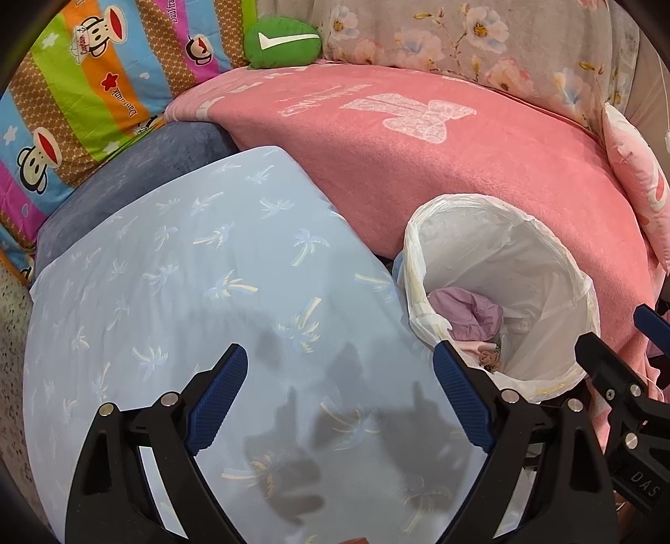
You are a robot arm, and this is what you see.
how about the spot at [487, 147], is it farther than 20 in from the camera
No.
Checking: how far is the pale blue sheet at [189, 272] from my camera right now? Answer in inches. No need to be exact. Leave out the unit.
10
Q: distance between the spot at [487, 147] and the spot at [338, 383]? Answer in inches. No need to be exact. Leave out the unit.
16
What's the depth of the spot at [148, 209] in this frame? Answer in inches. No need to be exact. Leave out the unit.
13
